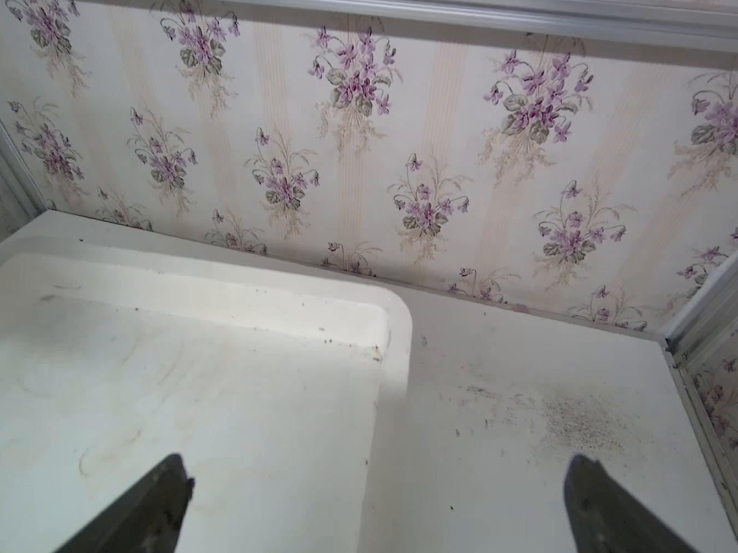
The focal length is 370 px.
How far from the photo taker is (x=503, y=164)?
0.52 m

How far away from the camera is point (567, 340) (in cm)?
57.5

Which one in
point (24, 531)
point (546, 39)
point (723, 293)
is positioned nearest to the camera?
point (24, 531)

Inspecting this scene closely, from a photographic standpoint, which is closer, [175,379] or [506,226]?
[175,379]

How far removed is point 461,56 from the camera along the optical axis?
1.468 ft

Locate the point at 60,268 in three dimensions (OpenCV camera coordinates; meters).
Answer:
(-0.204, -0.005, 0.246)

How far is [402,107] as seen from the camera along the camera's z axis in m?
0.51

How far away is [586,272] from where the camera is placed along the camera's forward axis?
596mm

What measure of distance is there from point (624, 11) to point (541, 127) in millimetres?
139

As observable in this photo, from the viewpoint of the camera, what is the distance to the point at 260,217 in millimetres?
669

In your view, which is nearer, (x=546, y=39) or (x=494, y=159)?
(x=546, y=39)

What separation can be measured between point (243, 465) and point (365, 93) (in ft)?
1.50

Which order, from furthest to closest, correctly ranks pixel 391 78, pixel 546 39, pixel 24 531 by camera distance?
pixel 391 78
pixel 546 39
pixel 24 531

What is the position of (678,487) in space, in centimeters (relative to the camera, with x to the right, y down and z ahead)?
(36.0, 22.9, 43.4)

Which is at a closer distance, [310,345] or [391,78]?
[310,345]

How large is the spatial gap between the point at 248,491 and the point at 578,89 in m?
0.51

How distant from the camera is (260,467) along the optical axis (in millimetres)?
191

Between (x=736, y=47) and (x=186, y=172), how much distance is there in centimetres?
73.9

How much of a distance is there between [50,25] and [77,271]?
506 mm

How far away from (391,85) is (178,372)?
422 millimetres

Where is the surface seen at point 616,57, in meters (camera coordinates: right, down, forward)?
(0.278, -0.231, 0.408)

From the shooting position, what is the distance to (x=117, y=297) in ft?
0.83

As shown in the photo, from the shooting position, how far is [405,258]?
0.66 m
